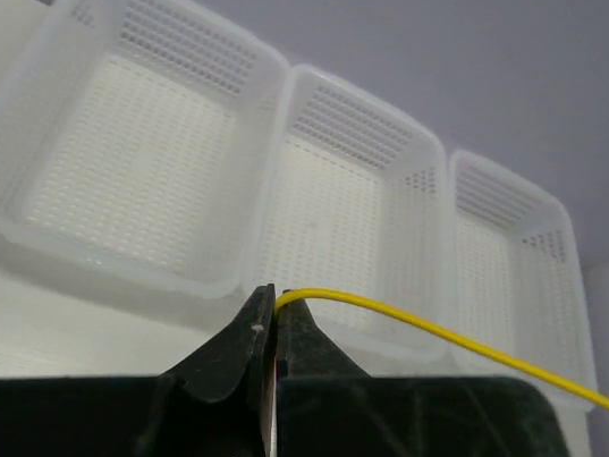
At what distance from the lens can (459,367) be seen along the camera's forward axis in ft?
1.696

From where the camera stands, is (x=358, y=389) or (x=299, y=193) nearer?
(x=358, y=389)

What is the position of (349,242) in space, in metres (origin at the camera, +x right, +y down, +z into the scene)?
(0.065, 0.020, 0.637)

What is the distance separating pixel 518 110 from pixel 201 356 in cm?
63.5

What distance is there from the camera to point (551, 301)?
70.3 cm

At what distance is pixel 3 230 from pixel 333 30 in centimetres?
42.1

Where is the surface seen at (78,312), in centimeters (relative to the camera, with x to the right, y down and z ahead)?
(-23.0, 8.5, 44.2)

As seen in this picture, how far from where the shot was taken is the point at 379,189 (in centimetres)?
70.6

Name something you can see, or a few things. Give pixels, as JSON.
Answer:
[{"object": "yellow wire", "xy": [453, 336]}]

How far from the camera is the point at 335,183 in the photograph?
0.669 meters

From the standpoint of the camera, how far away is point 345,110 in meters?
0.629

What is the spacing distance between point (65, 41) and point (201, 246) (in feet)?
0.862

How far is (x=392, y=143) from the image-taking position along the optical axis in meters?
0.670

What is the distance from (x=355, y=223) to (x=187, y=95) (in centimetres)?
29.5

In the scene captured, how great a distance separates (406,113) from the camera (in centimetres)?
64.6

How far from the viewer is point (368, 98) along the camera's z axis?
0.619 meters

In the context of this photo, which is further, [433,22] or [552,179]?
[552,179]

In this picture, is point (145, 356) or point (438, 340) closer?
point (145, 356)
